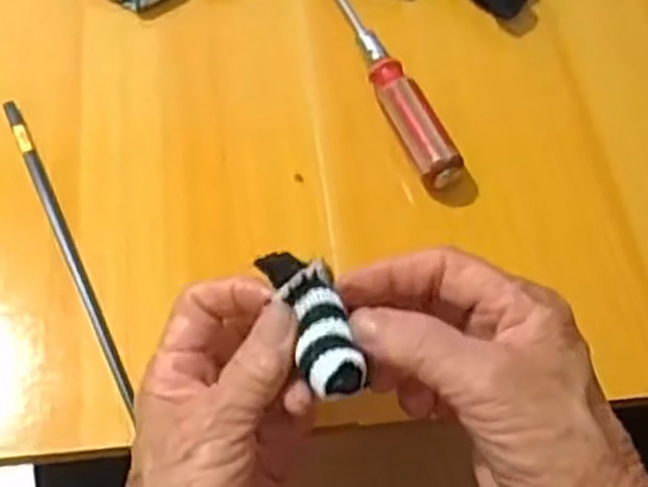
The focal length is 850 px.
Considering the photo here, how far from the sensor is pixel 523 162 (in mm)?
480

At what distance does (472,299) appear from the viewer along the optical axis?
13.26 inches

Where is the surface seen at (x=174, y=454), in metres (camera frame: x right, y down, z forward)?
(-0.055, 0.077, 0.311)

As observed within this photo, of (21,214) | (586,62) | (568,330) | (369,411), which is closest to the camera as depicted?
(568,330)

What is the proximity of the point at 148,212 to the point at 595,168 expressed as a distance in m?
0.248

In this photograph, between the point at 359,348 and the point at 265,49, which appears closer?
the point at 359,348

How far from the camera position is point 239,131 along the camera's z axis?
0.480 metres

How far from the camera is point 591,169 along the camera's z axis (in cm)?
47.9

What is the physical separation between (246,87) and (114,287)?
0.472 ft

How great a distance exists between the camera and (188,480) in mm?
304

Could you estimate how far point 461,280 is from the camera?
338 millimetres

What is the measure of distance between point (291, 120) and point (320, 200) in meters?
0.056

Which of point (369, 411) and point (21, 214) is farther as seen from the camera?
point (21, 214)

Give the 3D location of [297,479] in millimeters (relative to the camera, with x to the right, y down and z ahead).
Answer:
(-28, 249, 905)

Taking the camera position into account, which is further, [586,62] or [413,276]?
[586,62]

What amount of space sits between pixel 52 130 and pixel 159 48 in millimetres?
82

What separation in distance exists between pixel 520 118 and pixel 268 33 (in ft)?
0.524

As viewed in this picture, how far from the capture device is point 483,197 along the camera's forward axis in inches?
18.40

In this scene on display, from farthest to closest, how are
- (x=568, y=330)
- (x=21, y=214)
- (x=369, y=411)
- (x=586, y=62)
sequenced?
(x=586, y=62), (x=21, y=214), (x=369, y=411), (x=568, y=330)

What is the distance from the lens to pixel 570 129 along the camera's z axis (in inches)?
19.30

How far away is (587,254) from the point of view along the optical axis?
0.453 meters

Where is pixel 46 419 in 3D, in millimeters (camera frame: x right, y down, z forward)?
(-130, 83, 399)

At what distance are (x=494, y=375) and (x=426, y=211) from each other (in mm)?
171
